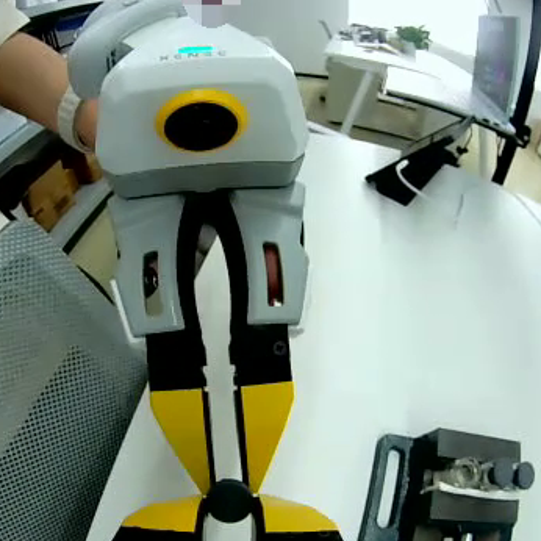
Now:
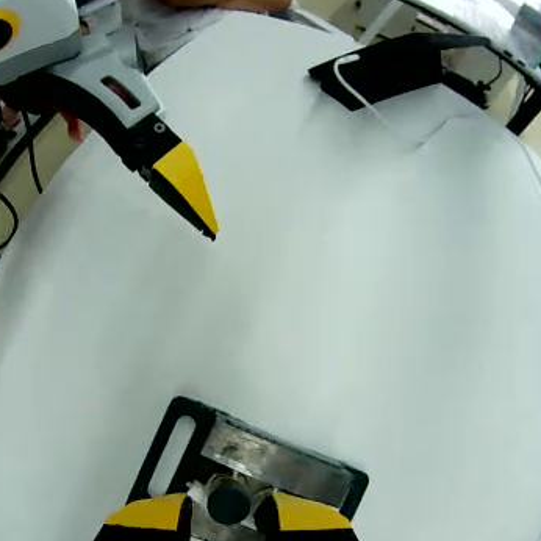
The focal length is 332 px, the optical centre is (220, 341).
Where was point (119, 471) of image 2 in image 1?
[348, 514]
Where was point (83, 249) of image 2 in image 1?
hidden
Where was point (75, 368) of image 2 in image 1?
[286, 435]
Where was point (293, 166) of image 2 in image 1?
[390, 256]
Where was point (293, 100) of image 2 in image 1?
[365, 204]
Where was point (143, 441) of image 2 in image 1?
[363, 481]
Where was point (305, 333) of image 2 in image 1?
[445, 370]
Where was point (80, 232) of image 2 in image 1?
hidden
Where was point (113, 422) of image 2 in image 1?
[334, 473]
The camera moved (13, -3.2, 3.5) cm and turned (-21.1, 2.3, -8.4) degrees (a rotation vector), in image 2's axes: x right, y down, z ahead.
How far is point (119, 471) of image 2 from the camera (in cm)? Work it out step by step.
Same point in image 1: (348, 514)
Lens distortion: too large to triangulate
Estimated depth ≈ 19.4 cm
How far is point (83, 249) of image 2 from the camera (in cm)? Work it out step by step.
Same point in image 1: hidden, so can't triangulate
Estimated depth ≈ 22.4 cm
